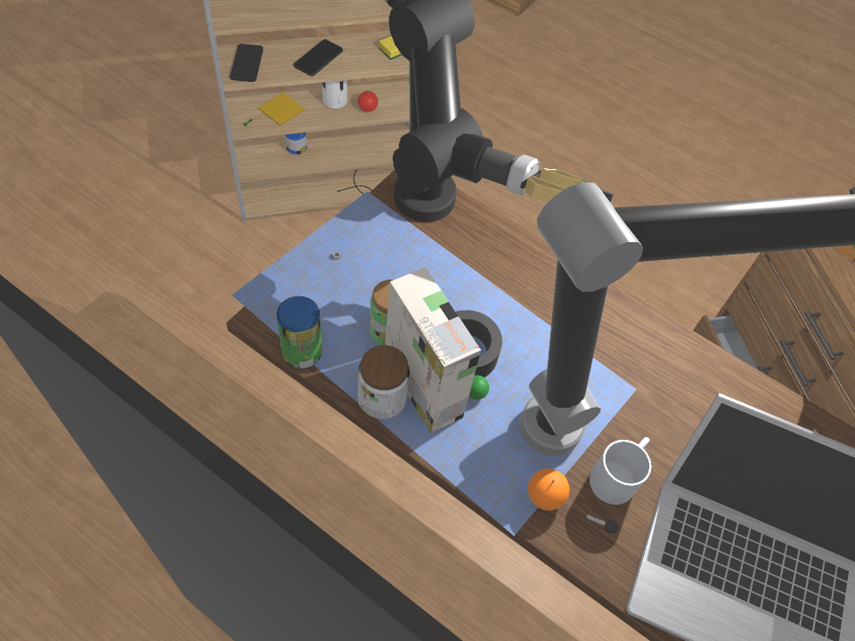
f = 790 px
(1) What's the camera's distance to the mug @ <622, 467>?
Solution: Somewhere near 125 cm.
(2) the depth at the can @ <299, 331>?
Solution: Around 121 cm.
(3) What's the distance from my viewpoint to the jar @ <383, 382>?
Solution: Roughly 118 cm.
